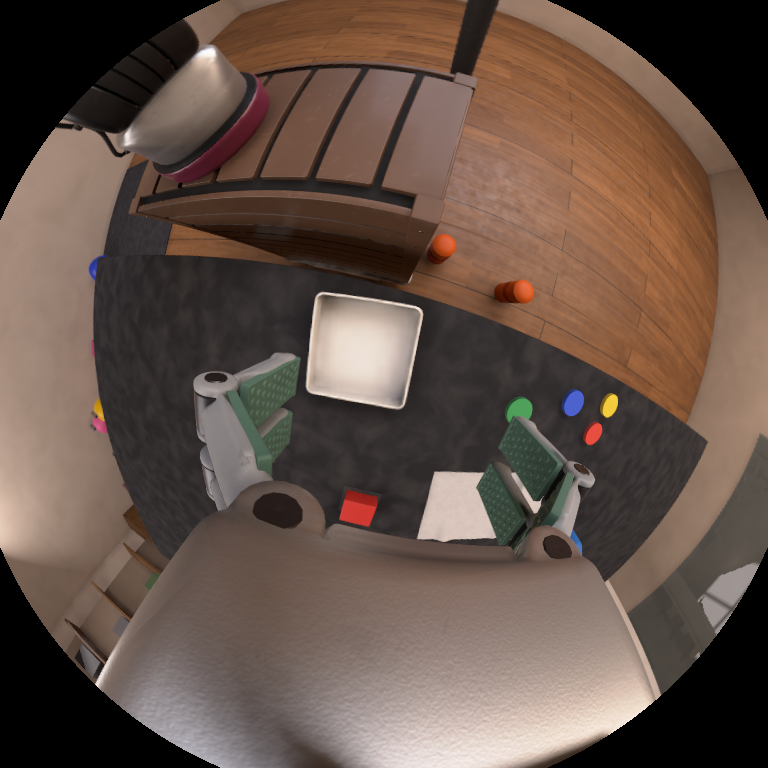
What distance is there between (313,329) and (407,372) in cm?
13.1

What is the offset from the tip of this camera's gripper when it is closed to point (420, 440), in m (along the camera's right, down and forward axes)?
(0.046, 0.059, 0.237)

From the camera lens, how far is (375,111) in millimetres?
161

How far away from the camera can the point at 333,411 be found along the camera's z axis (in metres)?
0.356

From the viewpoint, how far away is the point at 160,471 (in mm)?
441

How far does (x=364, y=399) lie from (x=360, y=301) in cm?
12.6

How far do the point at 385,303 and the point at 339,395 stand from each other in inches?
5.12

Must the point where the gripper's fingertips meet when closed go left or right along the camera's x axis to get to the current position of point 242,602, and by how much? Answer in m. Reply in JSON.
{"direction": "left", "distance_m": 0.023}

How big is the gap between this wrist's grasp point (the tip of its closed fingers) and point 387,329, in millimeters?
209

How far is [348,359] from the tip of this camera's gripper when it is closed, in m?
0.216

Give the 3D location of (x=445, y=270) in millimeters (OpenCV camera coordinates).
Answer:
(266, -490, 989)

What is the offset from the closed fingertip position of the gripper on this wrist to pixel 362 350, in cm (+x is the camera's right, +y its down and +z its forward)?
(-3.5, -6.8, 19.7)

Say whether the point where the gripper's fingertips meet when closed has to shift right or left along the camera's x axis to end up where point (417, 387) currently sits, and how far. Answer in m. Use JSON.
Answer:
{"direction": "right", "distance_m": 0.038}

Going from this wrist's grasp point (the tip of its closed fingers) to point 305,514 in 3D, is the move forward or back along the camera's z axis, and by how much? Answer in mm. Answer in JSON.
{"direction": "back", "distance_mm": 91}

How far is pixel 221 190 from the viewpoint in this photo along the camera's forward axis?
201 millimetres

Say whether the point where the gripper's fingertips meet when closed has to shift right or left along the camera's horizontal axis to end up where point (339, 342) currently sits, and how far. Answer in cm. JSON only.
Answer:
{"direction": "left", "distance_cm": 6.6}

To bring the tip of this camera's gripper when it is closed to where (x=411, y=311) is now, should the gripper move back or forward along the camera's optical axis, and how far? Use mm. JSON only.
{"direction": "forward", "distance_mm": 178}

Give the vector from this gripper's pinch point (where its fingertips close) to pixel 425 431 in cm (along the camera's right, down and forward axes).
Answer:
(5.3, 4.5, 23.2)

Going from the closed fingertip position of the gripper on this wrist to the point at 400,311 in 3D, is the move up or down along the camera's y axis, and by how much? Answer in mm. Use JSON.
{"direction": "up", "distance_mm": 116}

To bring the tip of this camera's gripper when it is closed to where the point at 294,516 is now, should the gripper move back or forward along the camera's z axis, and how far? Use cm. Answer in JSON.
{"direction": "back", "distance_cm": 9.2}
